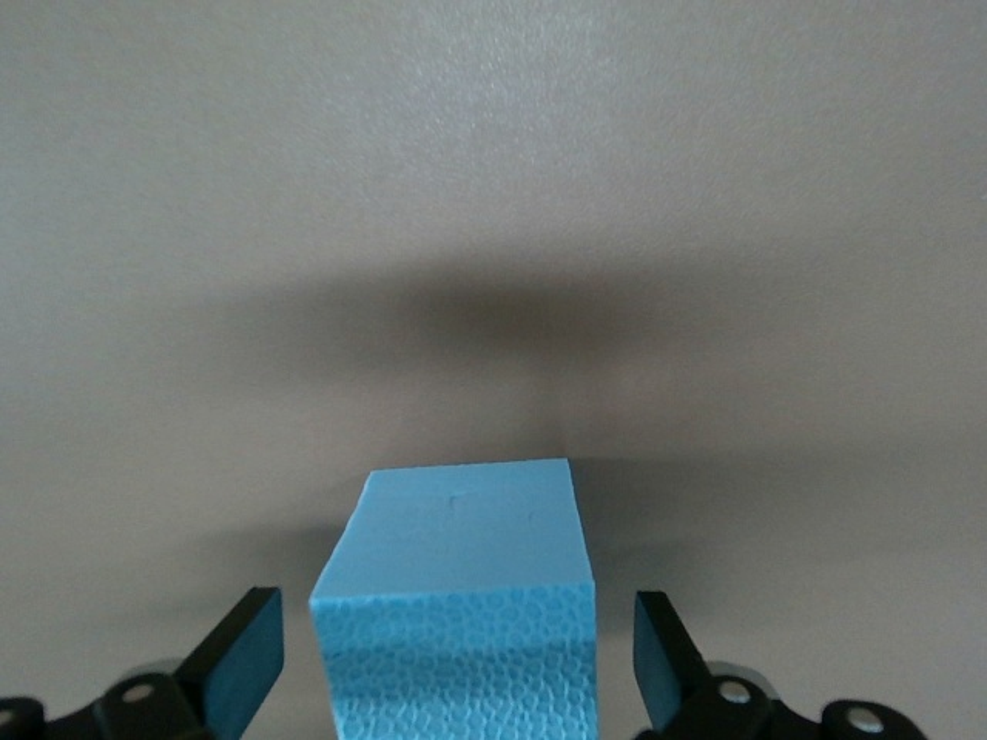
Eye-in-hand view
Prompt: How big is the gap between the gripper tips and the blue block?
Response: 45 millimeters

